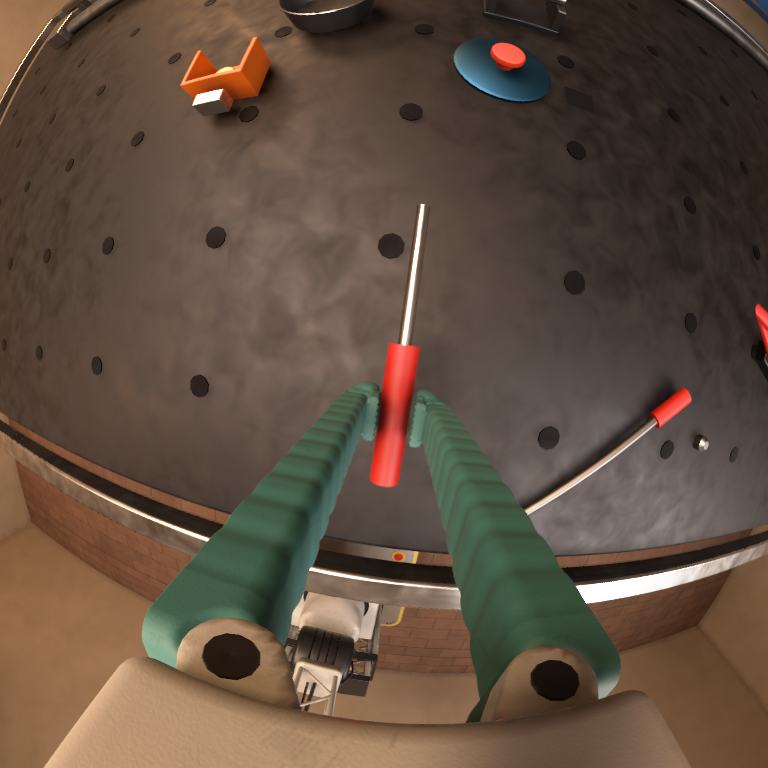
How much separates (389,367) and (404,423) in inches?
2.02

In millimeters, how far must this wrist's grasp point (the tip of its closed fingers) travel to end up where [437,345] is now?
161

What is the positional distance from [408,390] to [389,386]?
17 millimetres

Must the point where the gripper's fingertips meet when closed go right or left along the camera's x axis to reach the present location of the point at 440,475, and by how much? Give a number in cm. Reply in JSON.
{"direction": "right", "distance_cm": 2.0}

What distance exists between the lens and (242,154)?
1.309 ft

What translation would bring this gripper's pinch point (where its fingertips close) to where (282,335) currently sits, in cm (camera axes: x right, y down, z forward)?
(-14.9, -9.3, 13.7)

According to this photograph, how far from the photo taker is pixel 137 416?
0.473 m

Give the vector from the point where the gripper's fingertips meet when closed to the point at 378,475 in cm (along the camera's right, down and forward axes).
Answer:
(-1.5, 5.7, -0.4)

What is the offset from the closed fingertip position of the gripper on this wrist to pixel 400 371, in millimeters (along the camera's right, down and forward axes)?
(4, -37, -20)

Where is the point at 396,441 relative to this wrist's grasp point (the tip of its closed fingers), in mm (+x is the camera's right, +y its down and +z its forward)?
(2, 24, -10)

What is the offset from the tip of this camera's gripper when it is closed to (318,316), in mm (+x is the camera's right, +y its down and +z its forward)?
(-97, -117, 130)

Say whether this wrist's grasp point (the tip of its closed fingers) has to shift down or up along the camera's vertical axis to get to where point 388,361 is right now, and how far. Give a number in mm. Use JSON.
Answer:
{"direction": "up", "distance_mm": 46}

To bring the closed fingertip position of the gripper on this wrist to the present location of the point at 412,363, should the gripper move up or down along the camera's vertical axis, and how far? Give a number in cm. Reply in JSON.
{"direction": "up", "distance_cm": 4.4}

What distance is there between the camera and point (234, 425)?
18.21 inches

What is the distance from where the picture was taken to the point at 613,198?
1.238 ft

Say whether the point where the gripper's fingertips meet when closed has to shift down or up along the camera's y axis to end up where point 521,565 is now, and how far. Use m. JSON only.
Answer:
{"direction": "down", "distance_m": 0.023}

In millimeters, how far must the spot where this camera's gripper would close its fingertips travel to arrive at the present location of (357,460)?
183

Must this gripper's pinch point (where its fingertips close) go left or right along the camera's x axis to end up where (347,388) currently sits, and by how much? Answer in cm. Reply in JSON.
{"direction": "left", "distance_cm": 5.9}

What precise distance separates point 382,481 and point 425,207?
25.2cm

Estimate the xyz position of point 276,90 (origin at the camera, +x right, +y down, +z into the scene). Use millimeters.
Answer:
(-178, -486, 378)
